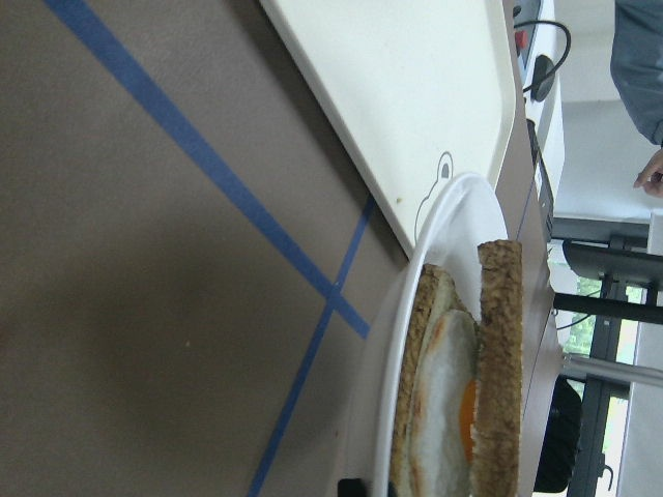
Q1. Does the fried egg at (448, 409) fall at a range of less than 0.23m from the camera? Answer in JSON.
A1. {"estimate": true}

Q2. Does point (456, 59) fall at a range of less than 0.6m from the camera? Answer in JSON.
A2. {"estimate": true}

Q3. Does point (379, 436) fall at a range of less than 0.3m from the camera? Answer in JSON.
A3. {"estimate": true}

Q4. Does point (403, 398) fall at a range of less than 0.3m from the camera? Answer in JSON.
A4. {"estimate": true}

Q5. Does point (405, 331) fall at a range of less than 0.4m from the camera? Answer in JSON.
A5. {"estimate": true}

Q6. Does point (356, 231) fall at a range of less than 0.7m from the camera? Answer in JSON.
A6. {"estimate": true}

